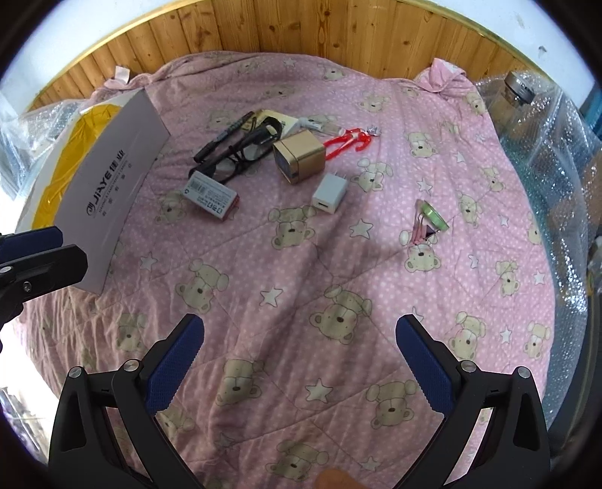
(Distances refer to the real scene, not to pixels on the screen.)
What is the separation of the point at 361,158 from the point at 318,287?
0.636 ft

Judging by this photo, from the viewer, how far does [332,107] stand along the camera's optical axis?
0.35 meters

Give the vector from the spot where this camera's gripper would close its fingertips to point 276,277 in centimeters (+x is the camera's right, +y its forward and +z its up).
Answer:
(-2.4, 12.1, 0.6)

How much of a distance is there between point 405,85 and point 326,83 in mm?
184

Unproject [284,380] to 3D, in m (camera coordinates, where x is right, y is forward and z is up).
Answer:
(-0.014, 0.216, -0.138)

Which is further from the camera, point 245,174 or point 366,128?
point 366,128

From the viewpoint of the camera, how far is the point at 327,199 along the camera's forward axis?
0.877ft

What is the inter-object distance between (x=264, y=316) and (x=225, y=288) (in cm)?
5.8

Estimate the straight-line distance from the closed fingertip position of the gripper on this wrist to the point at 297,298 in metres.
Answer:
0.12

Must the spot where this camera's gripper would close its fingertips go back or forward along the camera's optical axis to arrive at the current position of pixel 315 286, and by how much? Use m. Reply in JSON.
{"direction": "forward", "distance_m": 0.121}

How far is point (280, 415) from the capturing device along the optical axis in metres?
0.20

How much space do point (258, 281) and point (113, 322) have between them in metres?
0.23

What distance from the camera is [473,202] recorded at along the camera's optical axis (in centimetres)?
28.0

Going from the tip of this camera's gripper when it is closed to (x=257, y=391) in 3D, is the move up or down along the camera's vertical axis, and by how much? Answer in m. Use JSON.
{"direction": "down", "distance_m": 0.115}

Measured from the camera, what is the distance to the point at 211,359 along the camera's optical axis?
0.736 feet

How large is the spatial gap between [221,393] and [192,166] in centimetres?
31.3

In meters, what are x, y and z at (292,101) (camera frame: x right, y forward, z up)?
(-0.010, 0.349, 0.260)

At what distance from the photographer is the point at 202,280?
0.26m

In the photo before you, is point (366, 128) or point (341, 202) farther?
point (366, 128)

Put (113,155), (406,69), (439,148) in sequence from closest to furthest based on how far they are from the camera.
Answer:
1. (113,155)
2. (439,148)
3. (406,69)

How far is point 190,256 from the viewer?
266 millimetres

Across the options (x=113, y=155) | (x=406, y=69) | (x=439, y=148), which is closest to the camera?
(x=113, y=155)

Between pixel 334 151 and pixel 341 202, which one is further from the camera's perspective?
pixel 334 151

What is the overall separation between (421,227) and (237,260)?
225 millimetres

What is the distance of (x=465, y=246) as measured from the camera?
256 mm

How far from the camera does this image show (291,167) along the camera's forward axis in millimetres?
262

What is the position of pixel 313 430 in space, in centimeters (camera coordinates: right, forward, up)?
(1.7, 19.5, -19.7)
